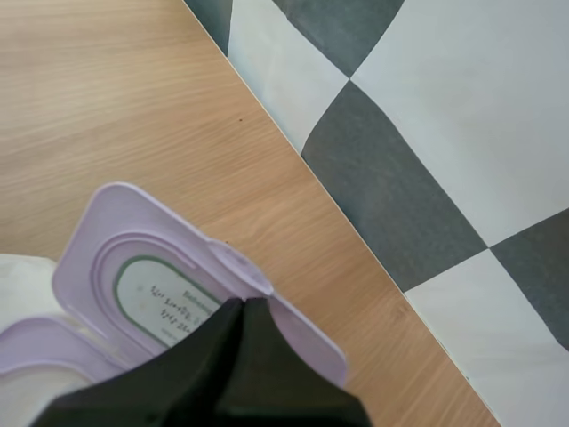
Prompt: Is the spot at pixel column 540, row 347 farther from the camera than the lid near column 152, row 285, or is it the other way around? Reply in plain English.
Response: It would be the spot at pixel column 540, row 347.

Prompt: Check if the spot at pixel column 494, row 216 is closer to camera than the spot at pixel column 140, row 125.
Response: Yes.

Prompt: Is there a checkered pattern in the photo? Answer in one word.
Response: Yes

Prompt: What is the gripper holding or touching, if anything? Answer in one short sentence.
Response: The gripper appears to be at the edge of a light purple plastic lid.

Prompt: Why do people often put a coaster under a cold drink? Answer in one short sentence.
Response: A coaster catches the moisture from the glass so it doesn't mark the table.

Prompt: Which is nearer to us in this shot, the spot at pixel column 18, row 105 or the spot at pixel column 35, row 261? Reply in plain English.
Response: Should be the spot at pixel column 35, row 261.

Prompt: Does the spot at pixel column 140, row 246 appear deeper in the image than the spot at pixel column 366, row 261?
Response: No.

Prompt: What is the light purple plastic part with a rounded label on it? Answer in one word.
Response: Lid

